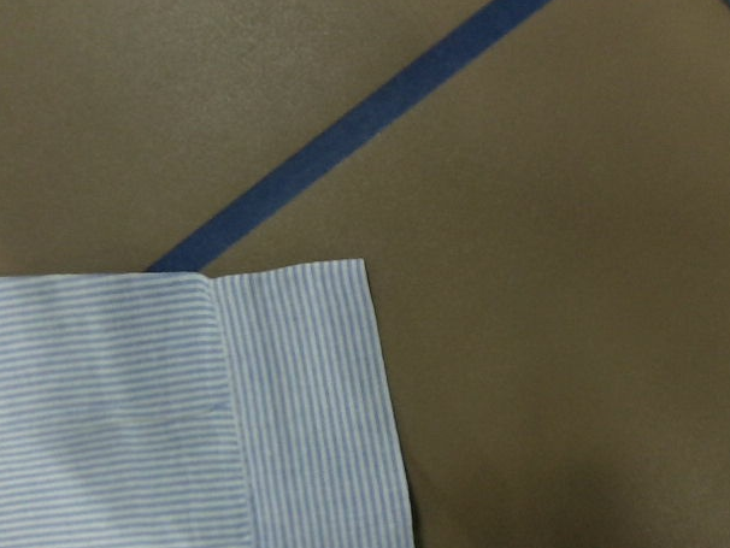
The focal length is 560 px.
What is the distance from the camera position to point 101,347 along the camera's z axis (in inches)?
6.55

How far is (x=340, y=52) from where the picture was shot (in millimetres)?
163

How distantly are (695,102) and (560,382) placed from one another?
0.086 meters

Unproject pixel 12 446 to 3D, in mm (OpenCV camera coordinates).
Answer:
(-108, 53, 169)

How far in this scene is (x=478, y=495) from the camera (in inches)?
6.26

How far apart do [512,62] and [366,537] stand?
0.139 meters

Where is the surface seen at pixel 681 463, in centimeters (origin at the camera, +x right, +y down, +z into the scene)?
(8.8, 5.2, 15.4)

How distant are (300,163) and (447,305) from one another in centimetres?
6.0

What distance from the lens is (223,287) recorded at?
16.1cm

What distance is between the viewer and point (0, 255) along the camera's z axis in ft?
0.566

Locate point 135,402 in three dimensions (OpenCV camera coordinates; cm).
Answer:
(-6.9, 3.9, 16.7)

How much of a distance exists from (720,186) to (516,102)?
6.1 centimetres

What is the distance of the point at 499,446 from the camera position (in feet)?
0.520

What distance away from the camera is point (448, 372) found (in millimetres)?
160

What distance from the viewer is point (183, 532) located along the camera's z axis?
0.160m

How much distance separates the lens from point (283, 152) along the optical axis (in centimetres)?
16.4

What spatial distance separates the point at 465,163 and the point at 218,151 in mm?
73

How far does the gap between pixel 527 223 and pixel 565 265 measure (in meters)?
0.016
